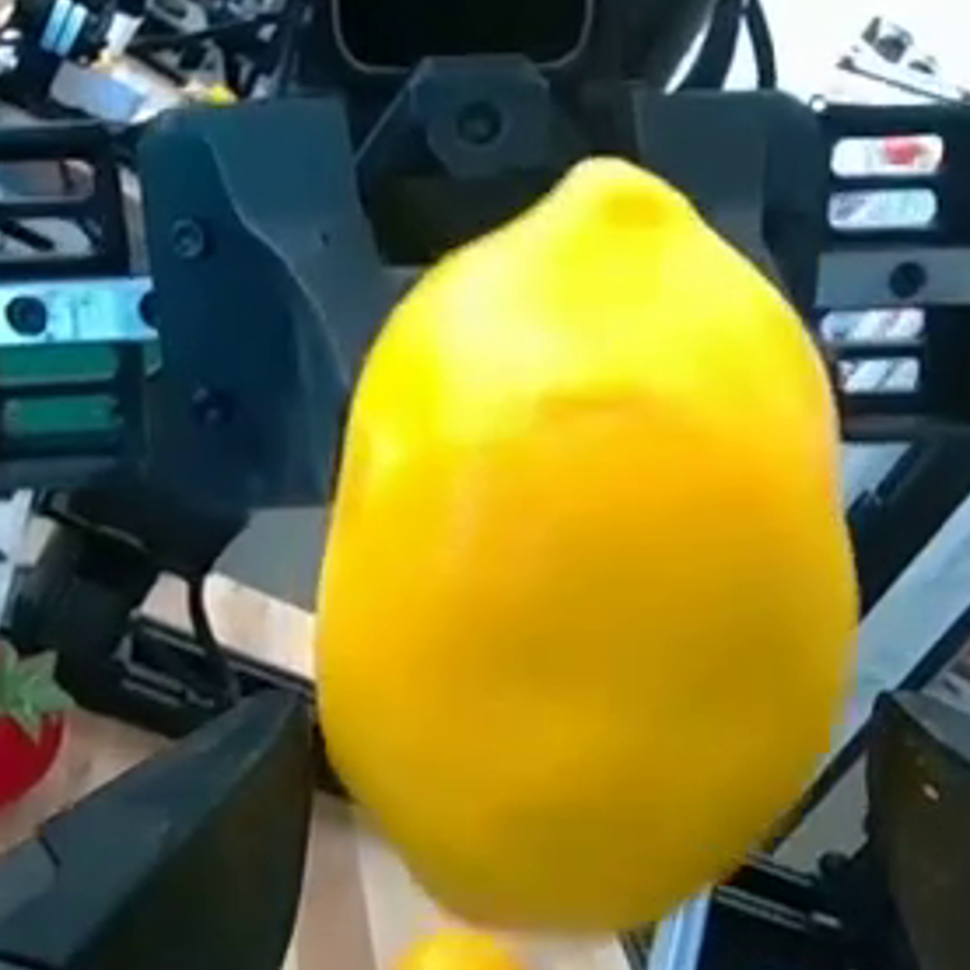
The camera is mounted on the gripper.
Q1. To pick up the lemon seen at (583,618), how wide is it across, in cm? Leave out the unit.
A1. 4

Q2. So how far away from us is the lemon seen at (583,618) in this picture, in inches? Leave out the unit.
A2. 4

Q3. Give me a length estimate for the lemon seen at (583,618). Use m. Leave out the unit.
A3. 0.07

